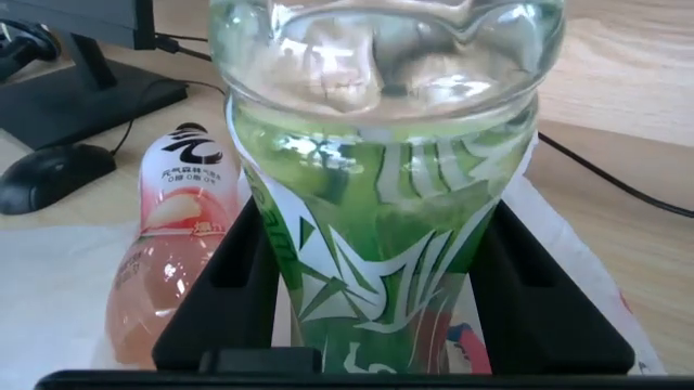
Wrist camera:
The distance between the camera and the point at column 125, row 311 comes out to 0.152 m.
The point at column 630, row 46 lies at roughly 0.324 m from the camera.
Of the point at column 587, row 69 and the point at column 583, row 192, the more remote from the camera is the point at column 587, row 69.
